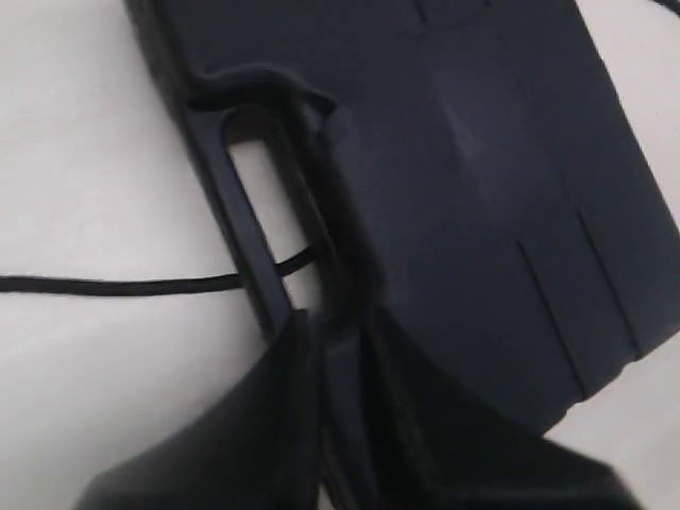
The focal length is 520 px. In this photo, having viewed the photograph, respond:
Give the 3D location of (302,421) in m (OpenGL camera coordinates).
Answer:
(-0.005, -0.029, -0.079)

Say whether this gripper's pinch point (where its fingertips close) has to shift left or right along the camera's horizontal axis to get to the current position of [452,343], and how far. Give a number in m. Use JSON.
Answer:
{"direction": "right", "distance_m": 0.044}

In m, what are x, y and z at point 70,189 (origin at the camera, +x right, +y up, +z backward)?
(-0.121, 0.019, -0.239)

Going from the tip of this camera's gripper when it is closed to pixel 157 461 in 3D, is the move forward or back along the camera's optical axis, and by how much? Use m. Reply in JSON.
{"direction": "back", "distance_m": 0.058}

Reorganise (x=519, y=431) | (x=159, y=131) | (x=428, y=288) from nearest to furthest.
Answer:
(x=519, y=431)
(x=428, y=288)
(x=159, y=131)

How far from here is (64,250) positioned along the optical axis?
232 mm

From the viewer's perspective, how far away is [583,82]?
0.259 metres

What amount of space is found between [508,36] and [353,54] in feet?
0.269

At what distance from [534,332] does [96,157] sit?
212 millimetres

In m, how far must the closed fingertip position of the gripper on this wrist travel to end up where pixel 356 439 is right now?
0.085

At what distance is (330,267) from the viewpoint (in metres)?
0.261

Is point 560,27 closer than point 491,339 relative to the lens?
No

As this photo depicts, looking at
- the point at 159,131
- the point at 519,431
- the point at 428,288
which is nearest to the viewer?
the point at 519,431

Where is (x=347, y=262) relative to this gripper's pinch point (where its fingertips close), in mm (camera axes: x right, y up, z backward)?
(2, 18, -99)

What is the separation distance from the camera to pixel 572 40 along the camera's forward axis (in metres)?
0.264

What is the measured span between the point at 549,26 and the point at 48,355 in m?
0.276

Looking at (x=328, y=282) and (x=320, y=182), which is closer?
(x=320, y=182)

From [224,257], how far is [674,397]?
0.279m

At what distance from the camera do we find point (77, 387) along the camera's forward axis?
0.222m

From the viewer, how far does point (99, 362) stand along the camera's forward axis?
0.745 feet

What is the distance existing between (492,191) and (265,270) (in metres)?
0.104

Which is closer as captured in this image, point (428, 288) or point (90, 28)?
point (428, 288)

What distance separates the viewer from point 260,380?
0.084 meters

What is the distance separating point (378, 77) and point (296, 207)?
8.1 centimetres

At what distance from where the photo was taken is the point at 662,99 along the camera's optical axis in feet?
1.227

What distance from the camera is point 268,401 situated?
77 millimetres

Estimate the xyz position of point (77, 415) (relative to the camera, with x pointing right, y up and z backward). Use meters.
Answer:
(-0.109, -0.077, -0.220)
